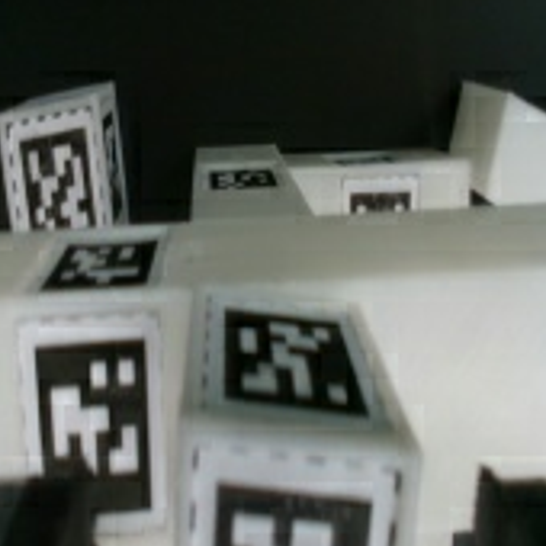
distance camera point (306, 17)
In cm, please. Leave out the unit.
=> 18.8
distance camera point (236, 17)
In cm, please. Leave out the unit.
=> 18.4
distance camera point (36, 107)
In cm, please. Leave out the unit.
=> 15.1
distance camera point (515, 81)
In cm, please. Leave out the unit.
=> 20.2
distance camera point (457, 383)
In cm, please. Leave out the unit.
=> 9.7
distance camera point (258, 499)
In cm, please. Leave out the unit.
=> 6.2
